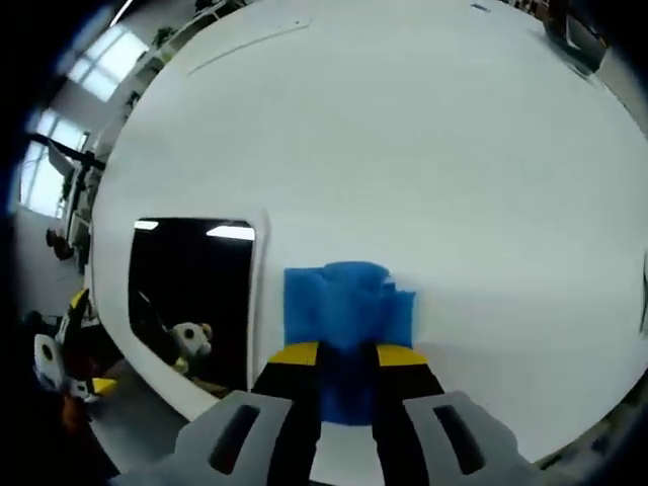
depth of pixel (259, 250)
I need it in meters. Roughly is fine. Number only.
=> 0.15
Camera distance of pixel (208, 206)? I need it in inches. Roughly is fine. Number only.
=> 7
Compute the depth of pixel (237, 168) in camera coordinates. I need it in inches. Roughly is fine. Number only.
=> 7
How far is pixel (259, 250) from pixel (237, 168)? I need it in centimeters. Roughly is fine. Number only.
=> 8
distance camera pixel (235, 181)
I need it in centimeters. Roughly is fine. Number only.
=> 17
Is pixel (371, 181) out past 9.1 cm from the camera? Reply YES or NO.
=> YES.
